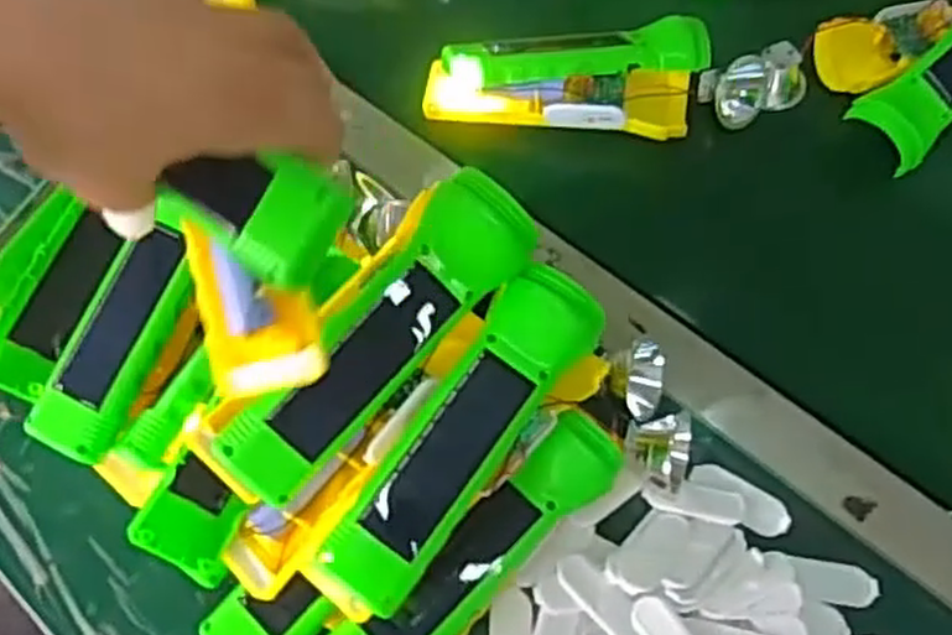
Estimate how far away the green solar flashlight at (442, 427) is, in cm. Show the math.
Endpoints: (573, 281), (331, 599)
Real span ≈ 17.5 cm
Apparent span = √((573 − 331)² + (599 − 281)²) = 400 px
Focal length ≈ 920 px
Distance = focal length × real span / apparent span = 920 × 17.5 / 400 = 40.2 cm
